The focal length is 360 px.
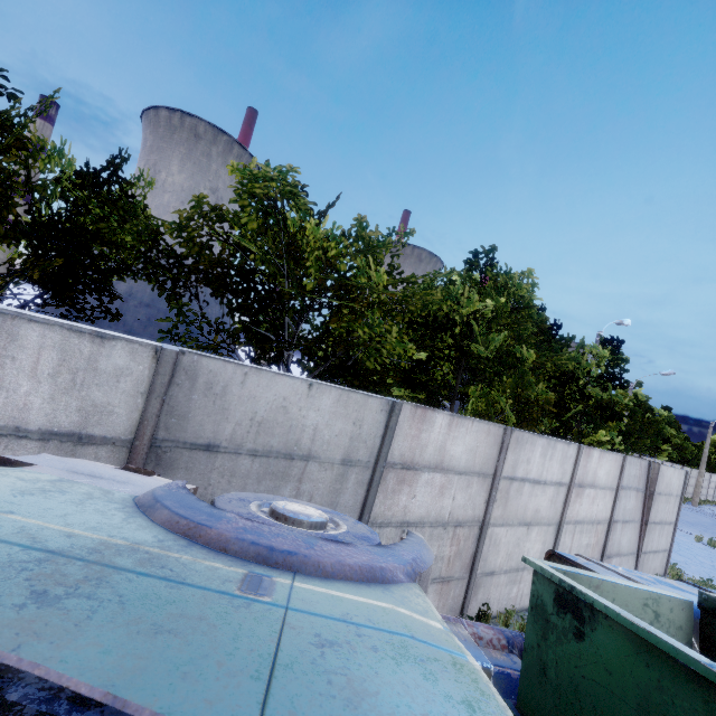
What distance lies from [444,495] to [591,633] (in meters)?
4.74

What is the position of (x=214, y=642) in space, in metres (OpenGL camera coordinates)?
(-0.35, -0.69, -0.86)

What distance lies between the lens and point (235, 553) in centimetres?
142

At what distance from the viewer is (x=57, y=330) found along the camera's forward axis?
114 inches

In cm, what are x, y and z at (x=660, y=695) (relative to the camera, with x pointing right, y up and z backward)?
(93, -103, -110)

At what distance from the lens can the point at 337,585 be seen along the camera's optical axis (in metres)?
1.38

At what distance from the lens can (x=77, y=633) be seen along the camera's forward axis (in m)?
0.78

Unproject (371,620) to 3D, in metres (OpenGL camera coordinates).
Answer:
(0.05, -0.86, -1.18)

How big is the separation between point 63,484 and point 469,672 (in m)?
1.91

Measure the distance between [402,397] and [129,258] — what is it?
8142mm

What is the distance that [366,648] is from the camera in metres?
1.01

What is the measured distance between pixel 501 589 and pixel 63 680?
327 inches

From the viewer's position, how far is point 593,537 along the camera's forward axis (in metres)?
9.14

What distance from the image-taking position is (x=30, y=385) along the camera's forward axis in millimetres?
2855

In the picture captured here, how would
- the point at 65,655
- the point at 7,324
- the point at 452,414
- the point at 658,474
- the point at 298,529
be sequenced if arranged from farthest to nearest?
the point at 658,474 > the point at 452,414 > the point at 7,324 > the point at 298,529 > the point at 65,655

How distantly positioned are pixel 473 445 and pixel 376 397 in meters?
2.48

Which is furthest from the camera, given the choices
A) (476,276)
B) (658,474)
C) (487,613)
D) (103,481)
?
(658,474)

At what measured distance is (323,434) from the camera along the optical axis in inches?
174

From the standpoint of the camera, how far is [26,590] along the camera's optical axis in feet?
2.88

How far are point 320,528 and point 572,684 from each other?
1595mm

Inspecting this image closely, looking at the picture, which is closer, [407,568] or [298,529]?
[407,568]

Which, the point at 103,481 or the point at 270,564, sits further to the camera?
the point at 103,481

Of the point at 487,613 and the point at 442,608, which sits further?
the point at 487,613
